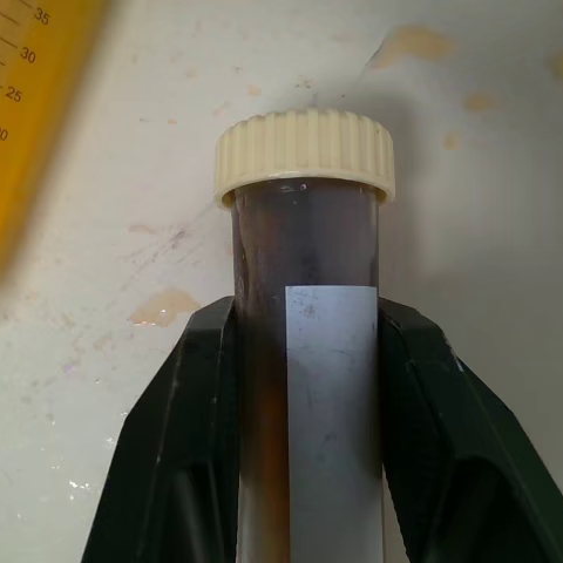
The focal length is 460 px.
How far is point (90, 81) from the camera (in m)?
0.116
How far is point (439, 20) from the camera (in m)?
0.109
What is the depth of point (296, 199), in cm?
7.8
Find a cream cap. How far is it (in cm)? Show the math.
Position in the image: (310, 143)
Edge pixels: (216, 159), (392, 154)
Apparent size = √((392 - 216)² + (159 - 154)²) = 176 px
True size ≈ 3.2 cm
Distance = focal length · true size / apparent size = 460 · 3.2 / 176 = 8.4 cm
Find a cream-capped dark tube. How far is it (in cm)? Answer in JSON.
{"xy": [304, 176], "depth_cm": 7.7}
